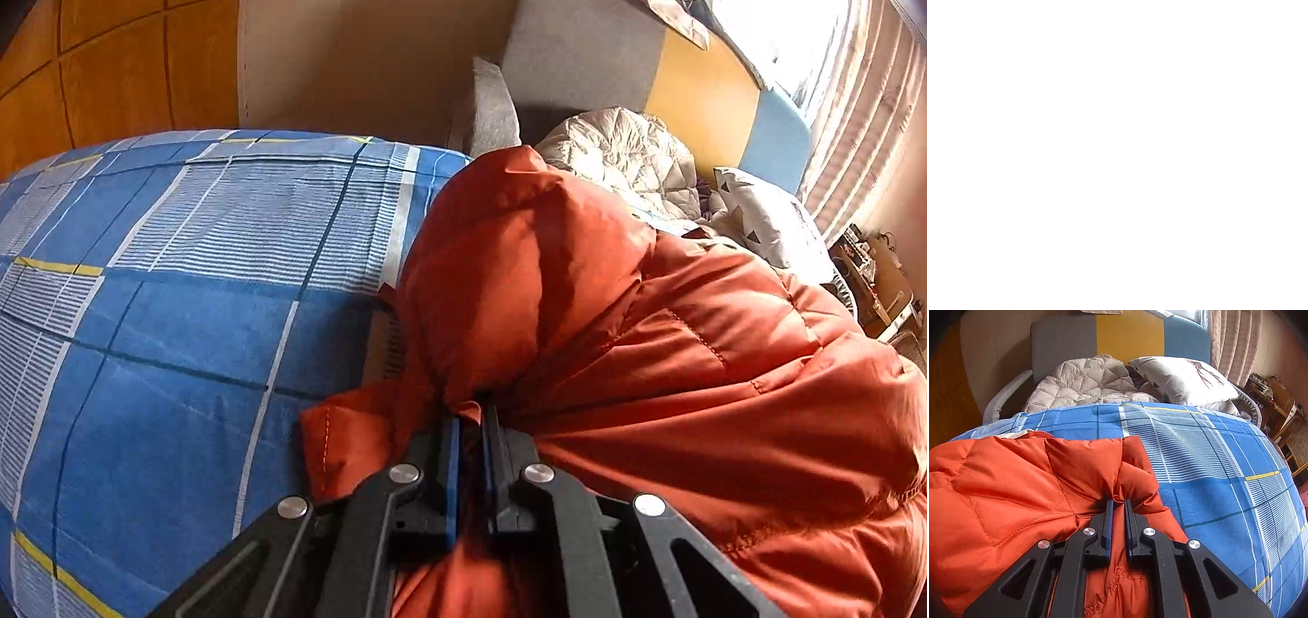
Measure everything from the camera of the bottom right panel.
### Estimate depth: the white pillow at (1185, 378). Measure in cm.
About 38.7 centimetres from the camera.

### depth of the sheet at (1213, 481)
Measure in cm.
The camera is 14.7 centimetres from the sheet at (1213, 481).

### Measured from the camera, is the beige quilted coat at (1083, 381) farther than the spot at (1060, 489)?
Yes.

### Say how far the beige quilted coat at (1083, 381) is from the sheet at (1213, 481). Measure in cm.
Around 57.4 centimetres, point to point.

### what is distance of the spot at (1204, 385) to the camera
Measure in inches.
The depth is 15.6 inches.

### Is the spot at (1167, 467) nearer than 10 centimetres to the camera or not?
No.

